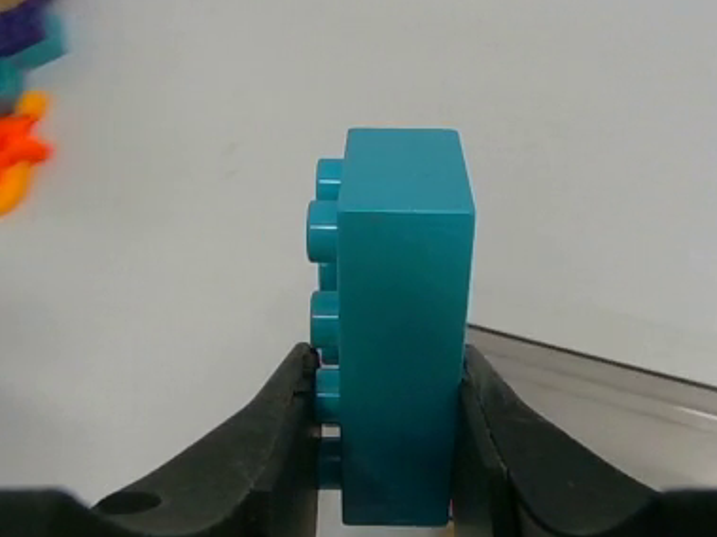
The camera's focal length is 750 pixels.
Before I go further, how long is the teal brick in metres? 0.068 m
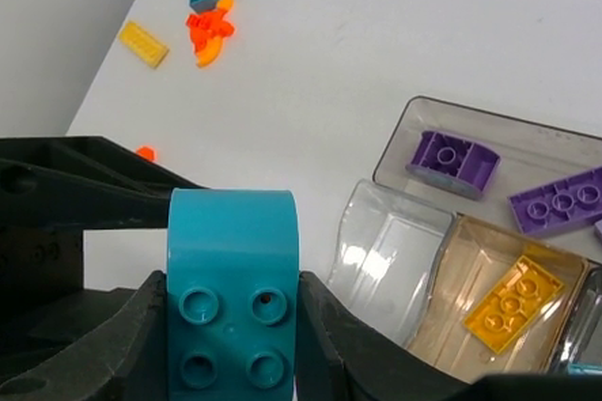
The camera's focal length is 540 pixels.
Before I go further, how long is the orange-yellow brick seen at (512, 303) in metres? 0.066 m
